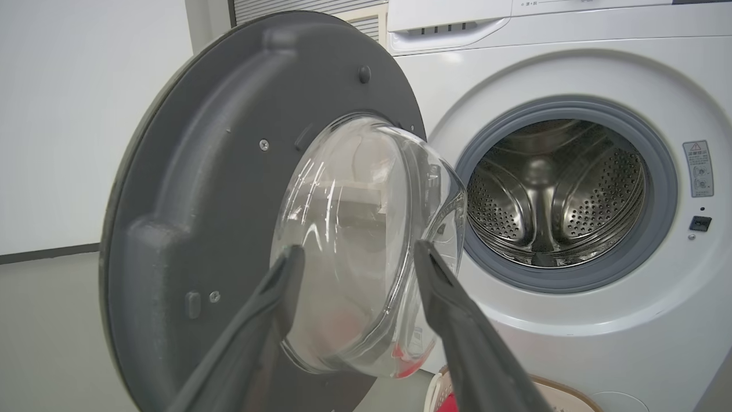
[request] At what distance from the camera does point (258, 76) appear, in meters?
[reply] It's about 0.180 meters away.
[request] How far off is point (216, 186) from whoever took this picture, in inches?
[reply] Its depth is about 6.3 inches.
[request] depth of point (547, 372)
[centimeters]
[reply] I'd say 51.6 centimeters.
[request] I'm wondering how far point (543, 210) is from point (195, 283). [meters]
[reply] Around 0.802 meters, point to point.
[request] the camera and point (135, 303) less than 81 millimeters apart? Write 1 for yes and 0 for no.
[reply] 0
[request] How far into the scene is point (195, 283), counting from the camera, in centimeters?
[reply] Depth: 15.7 centimeters.
